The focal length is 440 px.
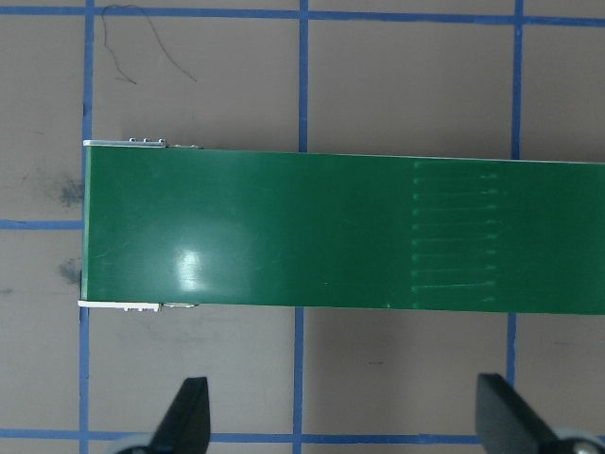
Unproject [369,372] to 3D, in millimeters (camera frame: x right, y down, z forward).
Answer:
(69, 167, 493)

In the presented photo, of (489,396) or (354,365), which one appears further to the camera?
(354,365)

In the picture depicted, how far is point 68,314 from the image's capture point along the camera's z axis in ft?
1.621

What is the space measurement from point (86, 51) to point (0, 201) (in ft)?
0.645

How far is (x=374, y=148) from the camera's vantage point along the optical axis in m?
0.493

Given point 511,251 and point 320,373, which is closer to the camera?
point 511,251

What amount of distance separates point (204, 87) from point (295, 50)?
0.363 feet

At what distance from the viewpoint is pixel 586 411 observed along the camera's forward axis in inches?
19.38

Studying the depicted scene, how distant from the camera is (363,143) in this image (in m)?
0.493

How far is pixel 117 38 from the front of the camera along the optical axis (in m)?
0.494

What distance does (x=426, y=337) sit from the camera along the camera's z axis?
0.493 metres

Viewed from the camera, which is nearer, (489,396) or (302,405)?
(489,396)

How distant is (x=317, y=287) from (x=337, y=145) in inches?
6.60

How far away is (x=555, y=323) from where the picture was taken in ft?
1.615

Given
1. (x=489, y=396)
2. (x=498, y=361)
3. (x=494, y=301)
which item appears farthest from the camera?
(x=498, y=361)

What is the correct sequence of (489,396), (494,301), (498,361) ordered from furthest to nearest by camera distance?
(498,361)
(494,301)
(489,396)

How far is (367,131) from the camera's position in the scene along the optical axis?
0.493m

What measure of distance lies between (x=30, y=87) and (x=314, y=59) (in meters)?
0.323

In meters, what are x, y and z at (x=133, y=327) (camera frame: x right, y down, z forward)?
(-0.197, 0.117, 0.494)

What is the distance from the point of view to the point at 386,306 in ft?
1.380

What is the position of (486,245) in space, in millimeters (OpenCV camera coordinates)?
(172, 20, 422)

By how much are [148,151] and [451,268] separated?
1.026ft

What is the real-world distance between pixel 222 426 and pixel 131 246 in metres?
0.231
